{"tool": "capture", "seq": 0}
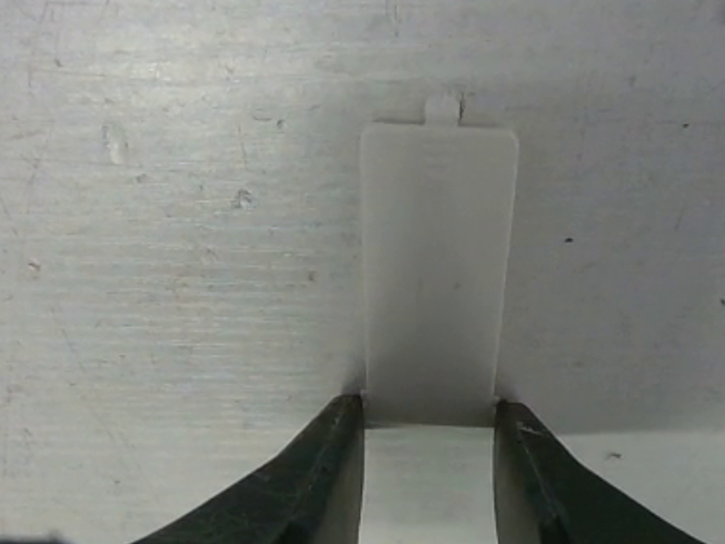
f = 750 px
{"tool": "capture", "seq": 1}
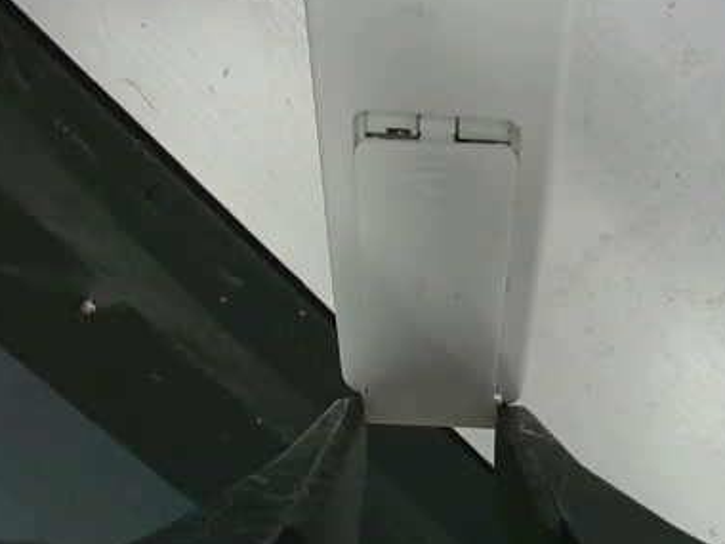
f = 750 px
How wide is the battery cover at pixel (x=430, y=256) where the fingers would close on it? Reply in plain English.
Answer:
Probably around 2.7cm.
